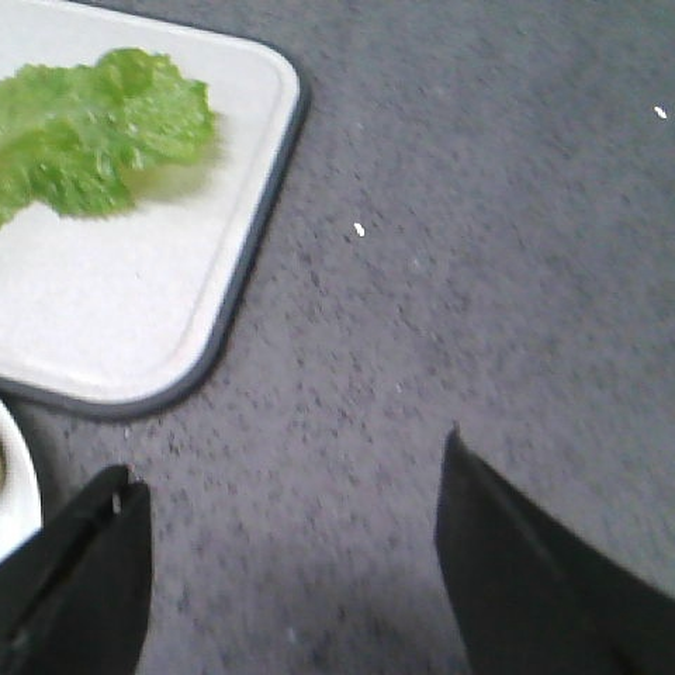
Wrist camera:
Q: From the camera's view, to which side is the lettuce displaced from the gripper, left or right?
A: left
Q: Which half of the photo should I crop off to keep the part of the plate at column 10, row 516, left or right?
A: right
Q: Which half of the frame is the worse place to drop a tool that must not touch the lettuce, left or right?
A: left
